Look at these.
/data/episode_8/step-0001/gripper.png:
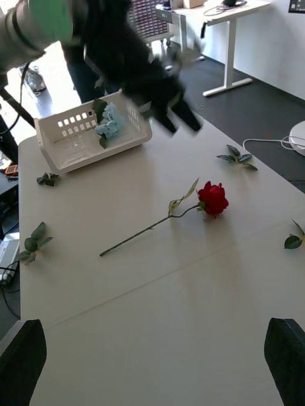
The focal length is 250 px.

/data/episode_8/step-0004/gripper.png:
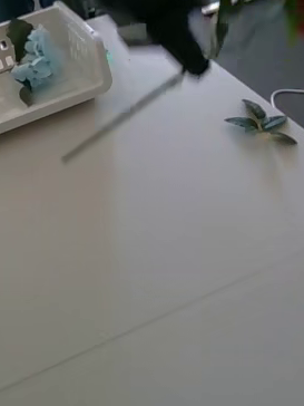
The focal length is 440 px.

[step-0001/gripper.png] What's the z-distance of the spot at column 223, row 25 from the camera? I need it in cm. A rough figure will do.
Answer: about 298 cm
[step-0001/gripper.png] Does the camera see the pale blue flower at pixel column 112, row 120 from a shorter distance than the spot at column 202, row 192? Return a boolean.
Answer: false
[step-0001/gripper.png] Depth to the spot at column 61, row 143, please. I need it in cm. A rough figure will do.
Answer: about 99 cm
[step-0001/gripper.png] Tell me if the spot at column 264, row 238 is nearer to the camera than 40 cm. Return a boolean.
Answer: false
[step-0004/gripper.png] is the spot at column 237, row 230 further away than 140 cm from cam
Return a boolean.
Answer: false
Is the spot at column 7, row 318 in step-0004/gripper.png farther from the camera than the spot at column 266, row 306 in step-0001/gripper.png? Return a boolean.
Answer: true
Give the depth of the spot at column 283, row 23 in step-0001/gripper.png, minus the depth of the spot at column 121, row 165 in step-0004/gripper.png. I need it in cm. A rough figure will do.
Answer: 146 cm
